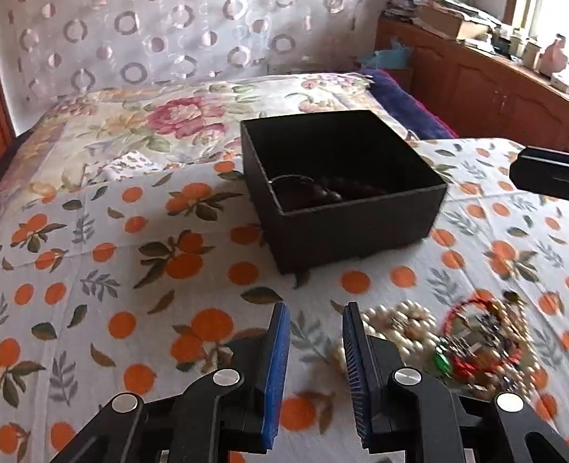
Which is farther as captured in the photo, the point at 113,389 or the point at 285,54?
the point at 285,54

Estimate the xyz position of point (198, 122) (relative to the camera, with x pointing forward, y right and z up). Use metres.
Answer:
(0.999, -0.275, 0.340)

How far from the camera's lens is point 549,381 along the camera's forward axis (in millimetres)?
161

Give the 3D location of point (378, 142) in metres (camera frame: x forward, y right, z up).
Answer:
(0.295, 0.087, 0.083)

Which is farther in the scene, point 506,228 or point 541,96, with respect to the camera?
point 541,96

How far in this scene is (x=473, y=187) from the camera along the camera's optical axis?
0.319m

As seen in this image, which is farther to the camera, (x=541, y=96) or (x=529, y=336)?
(x=541, y=96)

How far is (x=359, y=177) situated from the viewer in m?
0.302

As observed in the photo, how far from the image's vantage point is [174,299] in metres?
0.216

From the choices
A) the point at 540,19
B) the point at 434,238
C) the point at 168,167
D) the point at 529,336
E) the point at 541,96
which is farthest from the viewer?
the point at 540,19

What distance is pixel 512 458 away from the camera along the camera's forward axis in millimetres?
42

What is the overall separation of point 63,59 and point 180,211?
1.993 meters

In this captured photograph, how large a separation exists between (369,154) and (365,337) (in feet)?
0.810

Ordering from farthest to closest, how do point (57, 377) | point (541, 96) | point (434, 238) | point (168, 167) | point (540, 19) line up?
point (540, 19), point (541, 96), point (168, 167), point (434, 238), point (57, 377)

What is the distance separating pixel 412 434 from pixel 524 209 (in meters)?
0.339

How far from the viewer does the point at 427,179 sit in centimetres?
24.1

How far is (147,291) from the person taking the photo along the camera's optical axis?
0.717 ft

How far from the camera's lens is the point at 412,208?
22.3cm

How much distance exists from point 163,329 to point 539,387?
0.255m

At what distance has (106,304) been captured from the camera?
20.9cm

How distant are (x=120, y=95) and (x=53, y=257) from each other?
1164mm

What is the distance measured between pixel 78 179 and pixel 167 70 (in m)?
1.345

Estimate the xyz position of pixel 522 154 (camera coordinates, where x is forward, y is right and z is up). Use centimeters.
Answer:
(15.4, 13.5, 4.5)
